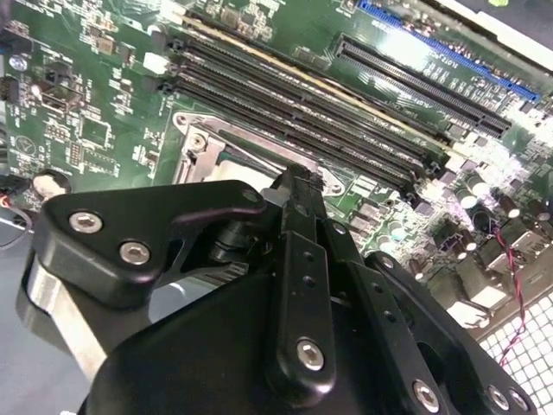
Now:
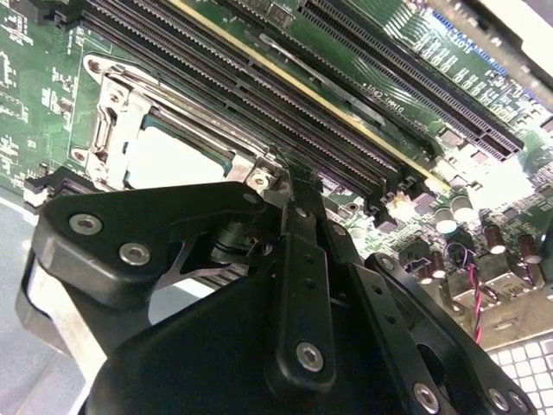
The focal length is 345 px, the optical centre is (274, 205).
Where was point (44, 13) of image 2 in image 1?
[158, 85]
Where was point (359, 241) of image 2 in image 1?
[399, 232]
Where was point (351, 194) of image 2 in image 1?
[387, 191]
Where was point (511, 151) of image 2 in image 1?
[503, 129]
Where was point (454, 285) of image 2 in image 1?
[486, 256]
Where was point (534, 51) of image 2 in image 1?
[503, 39]
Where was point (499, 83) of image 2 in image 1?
[482, 84]
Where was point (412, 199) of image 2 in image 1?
[439, 179]
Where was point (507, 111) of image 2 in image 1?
[493, 103]
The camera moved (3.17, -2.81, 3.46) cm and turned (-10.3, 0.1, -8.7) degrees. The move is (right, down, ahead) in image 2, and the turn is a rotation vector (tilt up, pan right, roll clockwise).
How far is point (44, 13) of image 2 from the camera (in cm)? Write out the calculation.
Same point in image 1: (158, 85)
Lens distortion: small
With the camera's turn undone = (158, 85) rotated by (10.3, -0.1, 8.7) degrees = (173, -8)
Parallax in x = 173 - 44 = 129 px
Pixels from centre = 173 - 274 = -101 px
Depth = (focal length × move right - pixels from centre × move ahead) / parallax = (345 × 3.17 - (-101) × 3.46) / 129 = (1093.65 - (-349.46)) / 129 = 1443.11 / 129 = 11.2 cm
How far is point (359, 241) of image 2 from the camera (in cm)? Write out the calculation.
Same point in image 1: (399, 232)
Lens distortion: small
With the camera's turn undone = (399, 232) rotated by (10.3, -0.1, 8.7) degrees = (397, 189)
Parallax in y = 189 - 241 = -52 px
Pixels from centre = 189 - 205 = -16 px
Depth = (focal length × move down - pixels from centre × move ahead) / parallax = (345 × (-2.81) - (-16) × 3.46) / (-52) = (-969.45 - (-55.36)) / (-52) = -914.09 / (-52) = 17.6 cm
